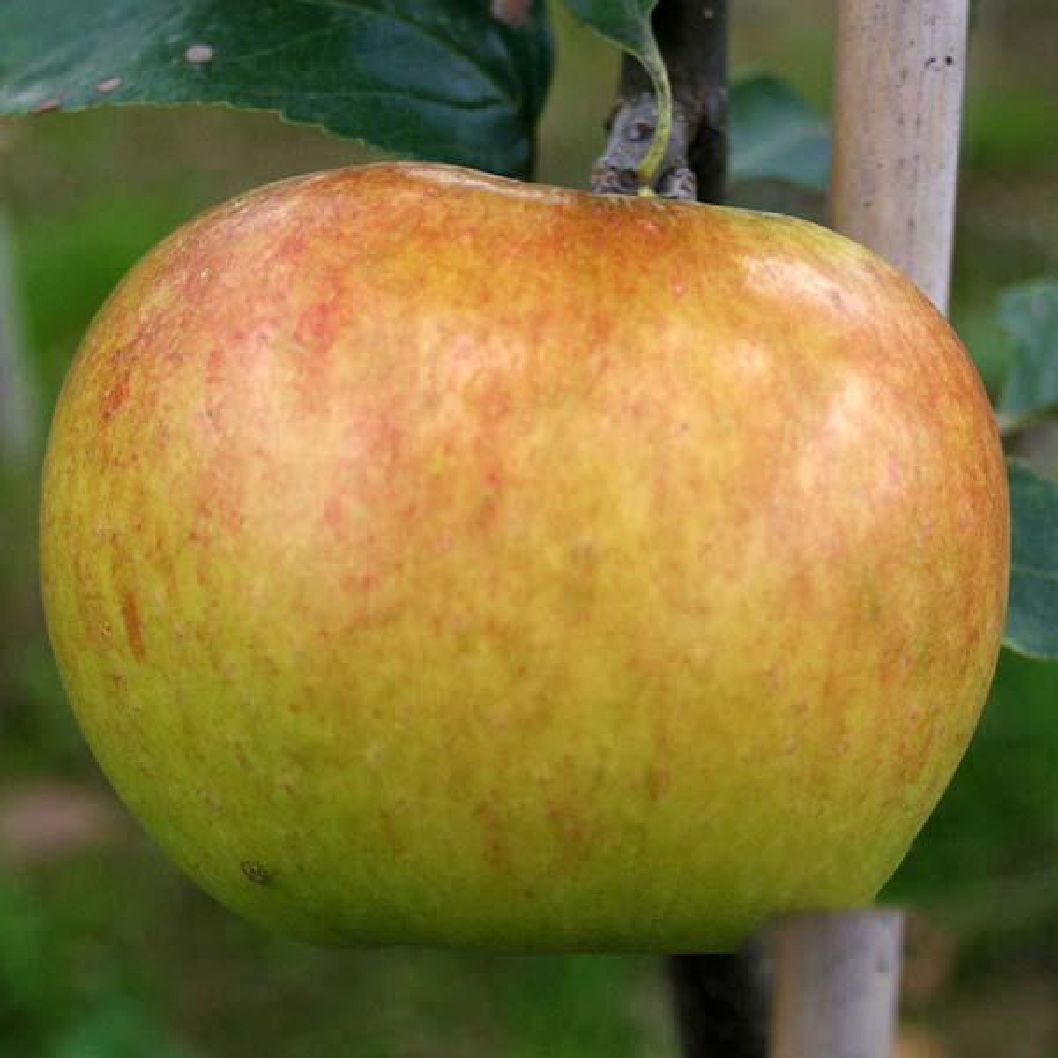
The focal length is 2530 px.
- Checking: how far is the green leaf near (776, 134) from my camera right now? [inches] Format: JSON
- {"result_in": 11.3}
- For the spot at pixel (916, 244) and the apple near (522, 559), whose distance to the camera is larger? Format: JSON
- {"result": "spot at pixel (916, 244)"}
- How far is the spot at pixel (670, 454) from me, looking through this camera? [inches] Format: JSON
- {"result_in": 7.6}
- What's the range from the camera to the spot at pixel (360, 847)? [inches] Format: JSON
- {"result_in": 8.0}
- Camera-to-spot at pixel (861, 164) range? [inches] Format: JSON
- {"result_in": 8.7}
